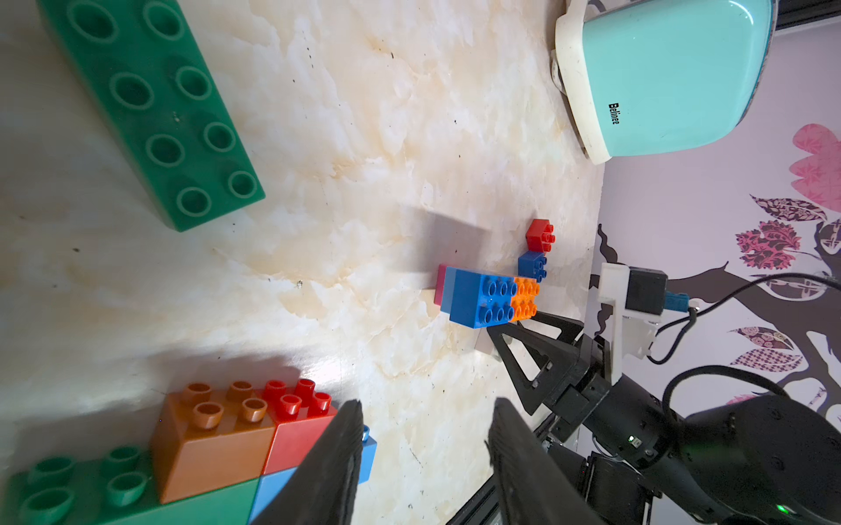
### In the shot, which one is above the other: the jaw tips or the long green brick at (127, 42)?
The long green brick at (127, 42) appears above the jaw tips in the shot.

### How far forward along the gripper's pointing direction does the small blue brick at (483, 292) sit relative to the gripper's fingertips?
0.09 metres from the fingertips.

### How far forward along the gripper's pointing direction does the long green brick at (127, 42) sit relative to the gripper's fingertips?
0.04 metres from the fingertips.

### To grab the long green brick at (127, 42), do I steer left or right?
Left, judging by the image.

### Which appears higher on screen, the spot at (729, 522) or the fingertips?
The fingertips are higher in the image.

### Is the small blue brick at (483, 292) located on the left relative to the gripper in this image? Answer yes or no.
no

